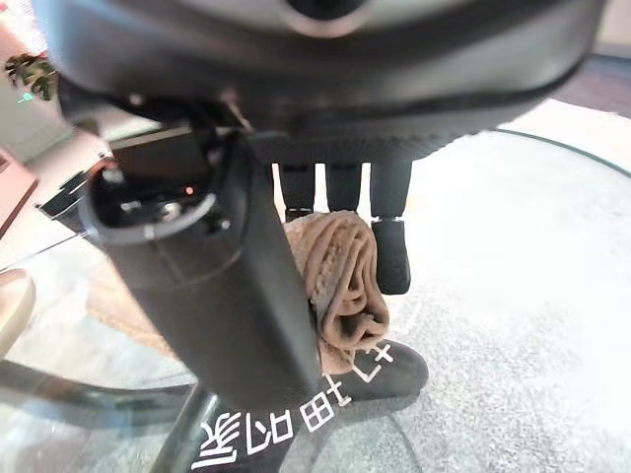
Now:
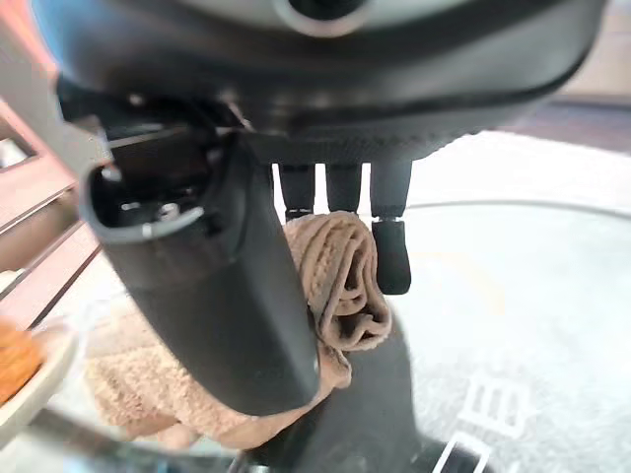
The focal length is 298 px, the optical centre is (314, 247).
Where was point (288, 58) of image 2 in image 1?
on the gripper
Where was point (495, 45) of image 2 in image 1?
on the gripper
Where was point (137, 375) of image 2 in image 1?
hidden
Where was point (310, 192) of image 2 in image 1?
on the gripper
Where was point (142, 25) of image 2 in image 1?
on the gripper
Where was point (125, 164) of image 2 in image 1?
on the gripper
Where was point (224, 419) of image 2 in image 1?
hidden
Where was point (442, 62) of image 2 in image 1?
on the gripper
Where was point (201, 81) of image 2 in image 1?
on the gripper
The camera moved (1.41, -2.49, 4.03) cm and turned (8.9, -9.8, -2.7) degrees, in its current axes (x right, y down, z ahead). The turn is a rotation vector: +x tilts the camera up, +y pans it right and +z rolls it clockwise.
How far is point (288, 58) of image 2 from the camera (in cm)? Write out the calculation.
In image 1: it moves with the camera, so can't triangulate
Depth ≈ 4.6 cm
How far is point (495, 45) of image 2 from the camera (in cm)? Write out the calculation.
In image 1: it moves with the camera, so can't triangulate
Depth ≈ 4.5 cm
